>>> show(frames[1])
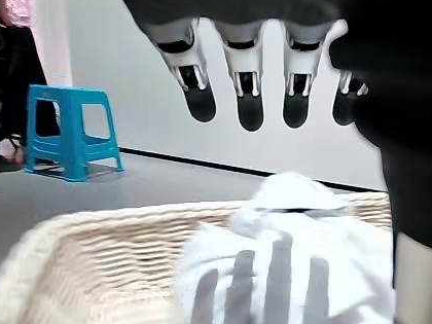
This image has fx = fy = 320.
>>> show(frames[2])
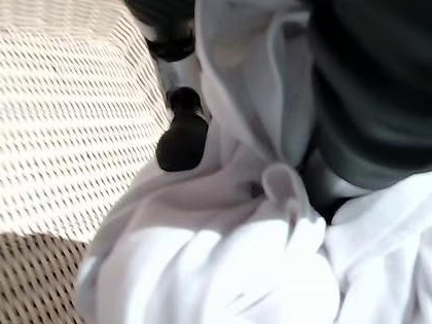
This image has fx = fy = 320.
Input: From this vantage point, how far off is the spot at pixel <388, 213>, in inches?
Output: 3.1
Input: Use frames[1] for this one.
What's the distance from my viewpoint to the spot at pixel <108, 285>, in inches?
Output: 9.7
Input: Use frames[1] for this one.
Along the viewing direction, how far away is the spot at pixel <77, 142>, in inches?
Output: 63.8
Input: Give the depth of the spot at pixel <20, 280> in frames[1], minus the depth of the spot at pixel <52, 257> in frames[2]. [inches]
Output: -3.1
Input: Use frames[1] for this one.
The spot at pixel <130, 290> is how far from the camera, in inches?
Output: 9.9
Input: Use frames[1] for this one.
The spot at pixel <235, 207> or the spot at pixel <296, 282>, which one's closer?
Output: spot at pixel <296, 282>
